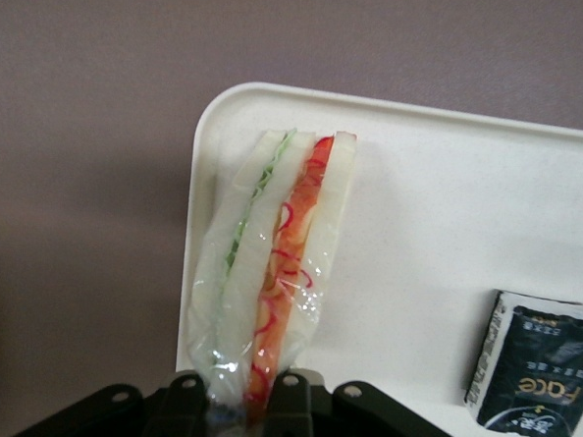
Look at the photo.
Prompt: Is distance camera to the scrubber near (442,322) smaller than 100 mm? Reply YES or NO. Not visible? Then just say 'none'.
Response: none

Prompt: At which pixel can you see a sandwich, and how far away, in millimetres? Not visible? Then just say 'none'.
Response: (279,255), 131 mm

Prompt: Point to the tray. Not visible? Then just say 'none'.
Response: (421,236)

